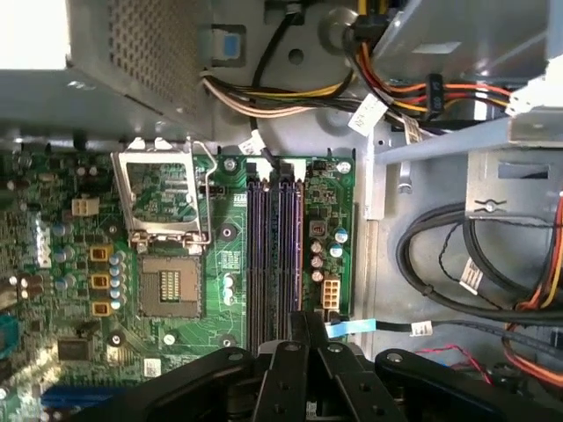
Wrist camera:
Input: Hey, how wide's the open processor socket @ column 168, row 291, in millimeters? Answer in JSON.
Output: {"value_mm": 40}
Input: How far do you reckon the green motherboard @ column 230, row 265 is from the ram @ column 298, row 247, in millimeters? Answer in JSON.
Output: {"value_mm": 49}
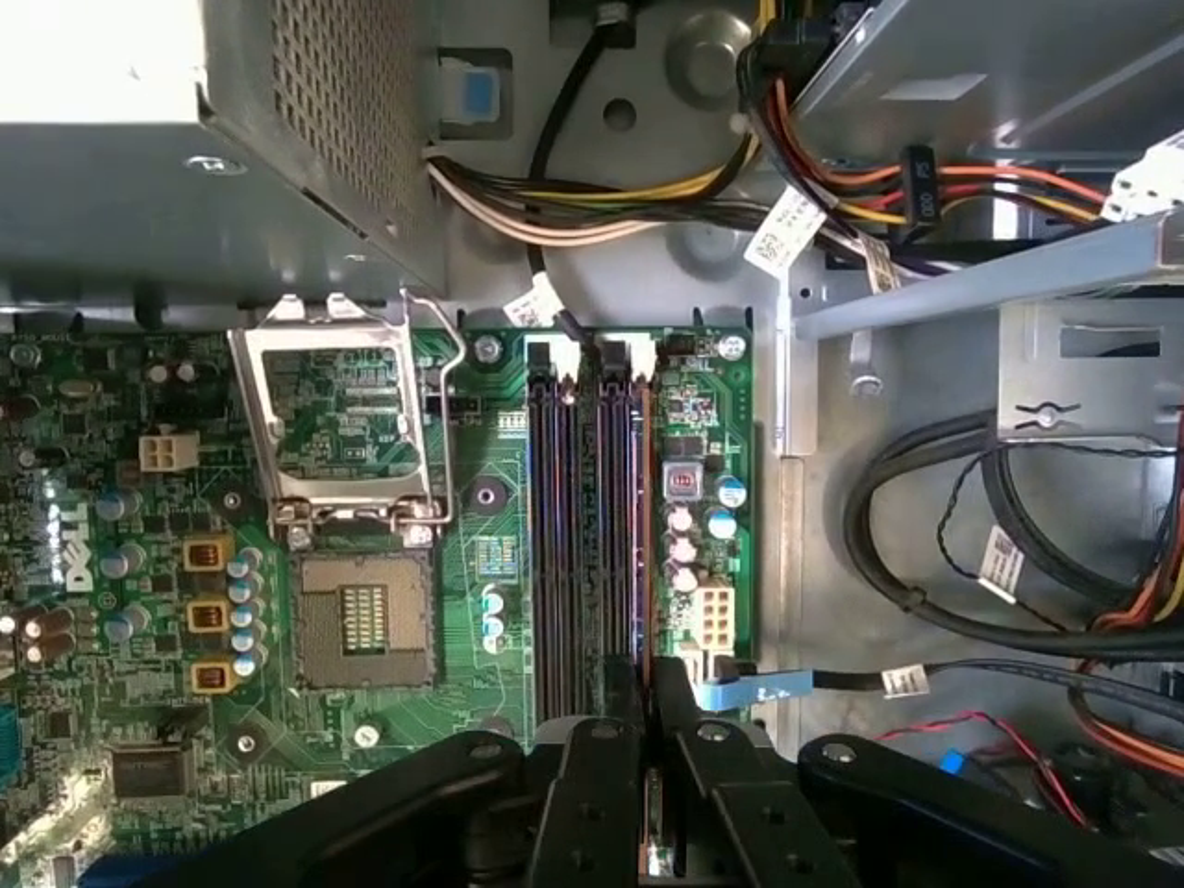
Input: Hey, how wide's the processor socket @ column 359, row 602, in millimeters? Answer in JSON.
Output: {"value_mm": 39}
